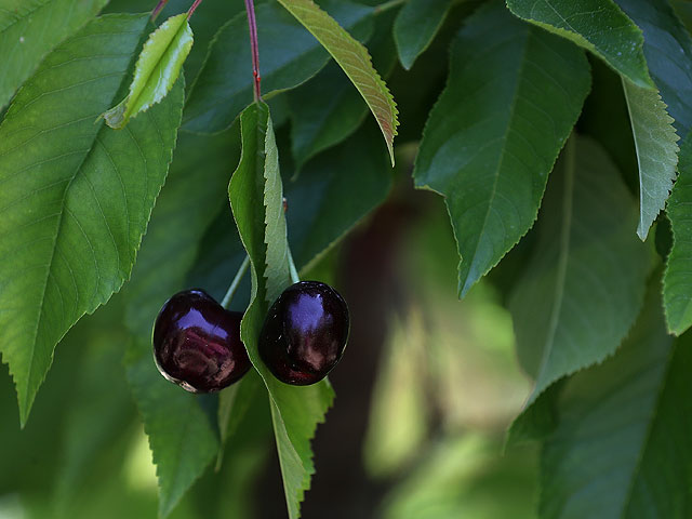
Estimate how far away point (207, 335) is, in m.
0.872
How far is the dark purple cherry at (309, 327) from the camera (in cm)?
85.6
